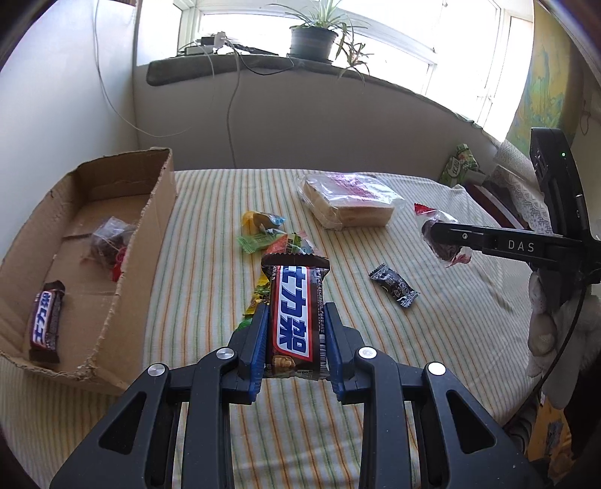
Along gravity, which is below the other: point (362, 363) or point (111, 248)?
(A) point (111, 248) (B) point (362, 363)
A
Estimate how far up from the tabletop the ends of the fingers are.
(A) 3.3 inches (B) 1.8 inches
B
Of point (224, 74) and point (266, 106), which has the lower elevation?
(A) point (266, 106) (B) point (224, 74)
A
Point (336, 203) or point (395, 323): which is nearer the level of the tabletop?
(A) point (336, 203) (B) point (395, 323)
B
